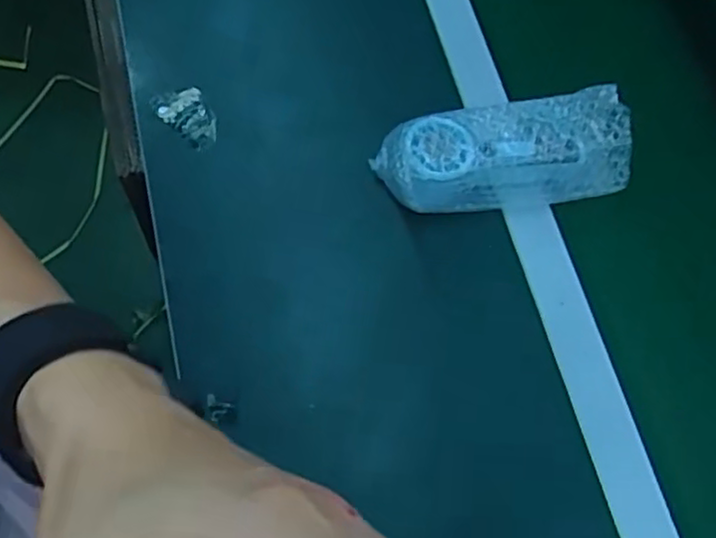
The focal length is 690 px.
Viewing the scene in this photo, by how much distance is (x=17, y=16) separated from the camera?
1.483m

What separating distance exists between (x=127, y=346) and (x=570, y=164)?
0.432m

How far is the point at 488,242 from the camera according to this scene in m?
0.584

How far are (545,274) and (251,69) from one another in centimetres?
44.8

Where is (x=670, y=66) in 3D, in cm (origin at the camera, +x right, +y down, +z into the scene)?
(50.9, -32.9, 112.7)

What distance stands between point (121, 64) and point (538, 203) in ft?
1.404

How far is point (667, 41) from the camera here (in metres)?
1.172

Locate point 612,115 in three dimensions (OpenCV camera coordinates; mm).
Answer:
(207, -124, 561)

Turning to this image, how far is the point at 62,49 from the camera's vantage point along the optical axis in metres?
1.505

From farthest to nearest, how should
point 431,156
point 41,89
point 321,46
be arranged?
point 41,89, point 321,46, point 431,156

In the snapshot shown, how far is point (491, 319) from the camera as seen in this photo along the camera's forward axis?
0.563 m

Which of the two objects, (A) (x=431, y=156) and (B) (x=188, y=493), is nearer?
(B) (x=188, y=493)

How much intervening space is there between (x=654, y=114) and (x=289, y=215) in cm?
83.4

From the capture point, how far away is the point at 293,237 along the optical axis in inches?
24.37

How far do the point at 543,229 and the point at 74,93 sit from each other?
1345 millimetres

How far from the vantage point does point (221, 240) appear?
621 mm

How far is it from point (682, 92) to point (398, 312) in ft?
2.523

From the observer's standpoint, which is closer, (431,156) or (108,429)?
(108,429)

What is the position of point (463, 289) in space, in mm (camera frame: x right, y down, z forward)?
(88, 17, 576)

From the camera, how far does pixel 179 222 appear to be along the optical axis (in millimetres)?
626

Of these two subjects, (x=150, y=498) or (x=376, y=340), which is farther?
(x=376, y=340)

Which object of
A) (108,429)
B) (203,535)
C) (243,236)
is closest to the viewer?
(203,535)

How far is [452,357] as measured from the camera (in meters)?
0.570
